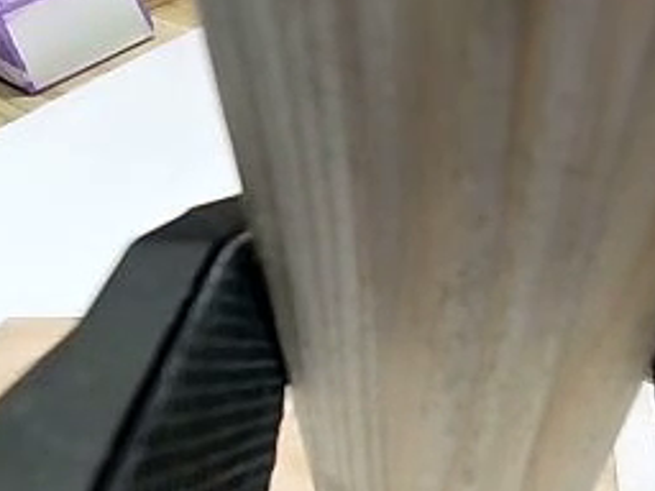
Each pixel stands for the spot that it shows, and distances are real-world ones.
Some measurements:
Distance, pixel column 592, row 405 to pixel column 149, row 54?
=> The distance from pixel column 592, row 405 to pixel column 149, row 54 is 0.551 m.
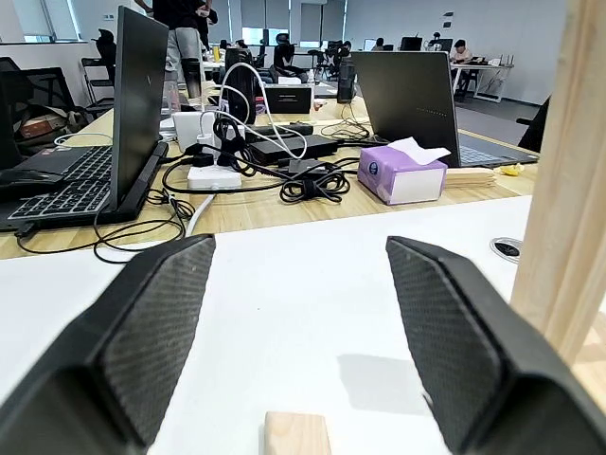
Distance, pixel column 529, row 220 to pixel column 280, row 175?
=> The distance from pixel column 529, row 220 to pixel column 280, row 175 is 0.462 m.
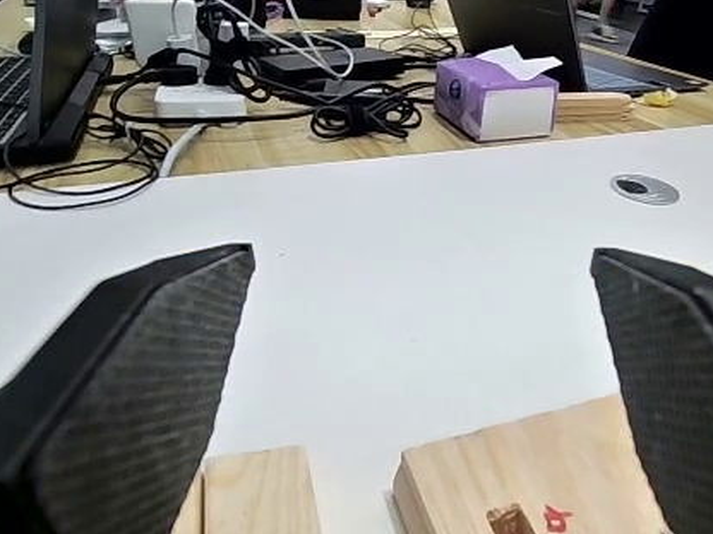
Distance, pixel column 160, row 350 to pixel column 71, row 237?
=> The distance from pixel column 160, row 350 to pixel column 71, row 237 is 0.357 m.
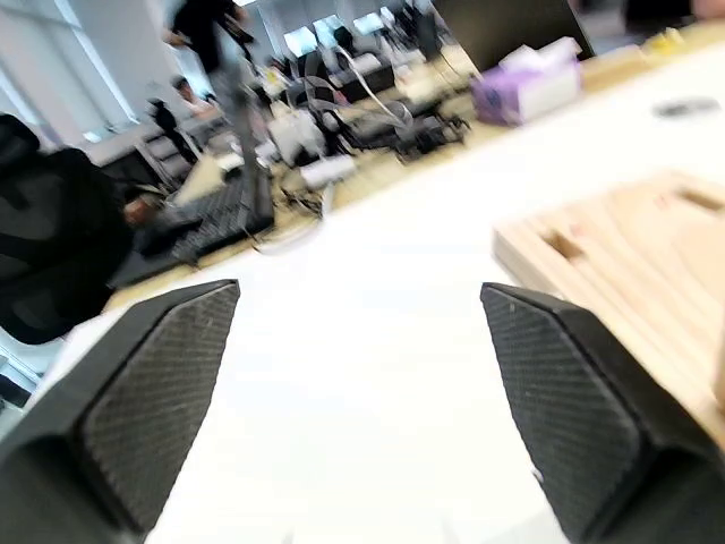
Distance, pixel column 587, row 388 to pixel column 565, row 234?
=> The distance from pixel column 587, row 388 to pixel column 565, row 234 is 0.216 m.
